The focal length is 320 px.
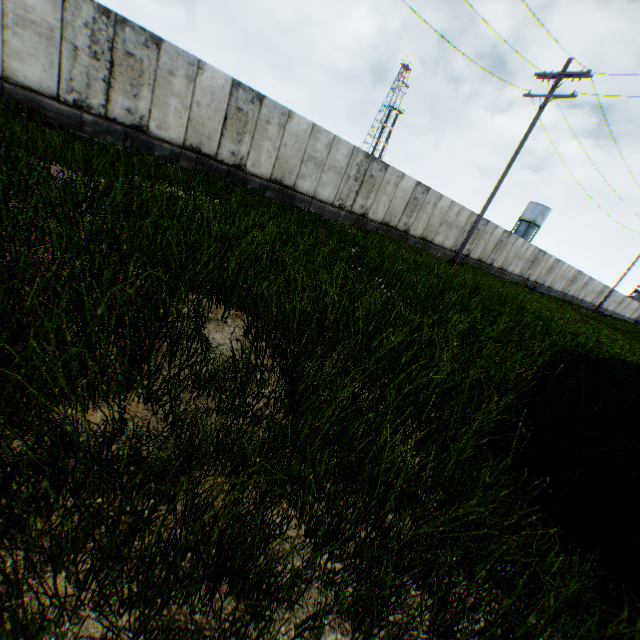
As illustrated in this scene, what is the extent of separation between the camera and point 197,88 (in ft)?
37.7

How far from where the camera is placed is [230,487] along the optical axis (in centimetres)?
191

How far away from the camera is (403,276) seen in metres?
8.62

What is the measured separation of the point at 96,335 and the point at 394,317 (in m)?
3.70

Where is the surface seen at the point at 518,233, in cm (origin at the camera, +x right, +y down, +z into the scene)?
(3772, -1644, 6081)

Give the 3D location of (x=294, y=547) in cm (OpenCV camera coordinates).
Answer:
(-12, 105, 148)

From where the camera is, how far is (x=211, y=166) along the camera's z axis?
42.5ft

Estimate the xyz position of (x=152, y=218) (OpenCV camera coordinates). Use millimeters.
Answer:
(-2501, -1515, 4777)

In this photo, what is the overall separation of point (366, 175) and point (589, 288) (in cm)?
3949

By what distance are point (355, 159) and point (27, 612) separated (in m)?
17.5

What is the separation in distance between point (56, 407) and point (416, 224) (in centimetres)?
2081

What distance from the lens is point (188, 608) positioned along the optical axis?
1.36m

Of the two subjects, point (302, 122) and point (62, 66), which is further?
point (302, 122)

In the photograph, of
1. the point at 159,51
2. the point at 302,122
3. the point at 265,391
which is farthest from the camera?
the point at 302,122

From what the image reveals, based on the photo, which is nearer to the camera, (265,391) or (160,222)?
(265,391)

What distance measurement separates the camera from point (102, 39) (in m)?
9.78

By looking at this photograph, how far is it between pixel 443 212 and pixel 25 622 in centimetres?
2305

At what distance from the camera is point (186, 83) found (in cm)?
1127

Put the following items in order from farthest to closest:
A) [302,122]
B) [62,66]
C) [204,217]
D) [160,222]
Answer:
[302,122] > [62,66] > [204,217] > [160,222]

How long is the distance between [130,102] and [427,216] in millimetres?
16237

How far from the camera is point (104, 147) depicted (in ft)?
29.1

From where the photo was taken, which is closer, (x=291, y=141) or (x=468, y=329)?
(x=468, y=329)

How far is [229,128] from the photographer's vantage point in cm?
1259
